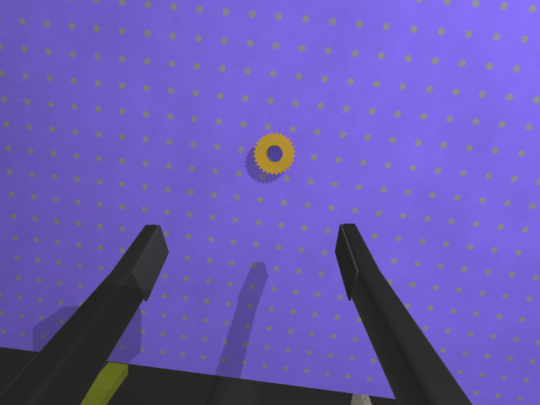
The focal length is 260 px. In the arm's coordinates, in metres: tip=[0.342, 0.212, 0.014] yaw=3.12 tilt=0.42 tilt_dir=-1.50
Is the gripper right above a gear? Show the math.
Gear: pixel (264, 148)
Where the gripper would land: (264, 201)
Offset right in the image ≈ 0.001 m
Offset up in the image ≈ 0.043 m
Image right, in the arm's axes = (cos(yaw), sin(yaw)) = (cos(3.12), sin(3.12)) = (-1.000, 0.022)
Image up, in the arm's axes = (-sin(yaw), cos(yaw)) = (-0.022, -1.000)
Move = offset right × image right + offset up × image up = 0.001 × (-1.000, 0.022) + 0.043 × (-0.022, -1.000) = (-0.002, -0.043) m
New position = tip + move = (0.342, 0.212) + (-0.002, -0.043) = (0.340, 0.169) m
Distance to move = √((-0.002)² + (-0.043)²) = 0.043 m
Lined up (within 0.02 m)? 0.043 ≥ 0.02, so no
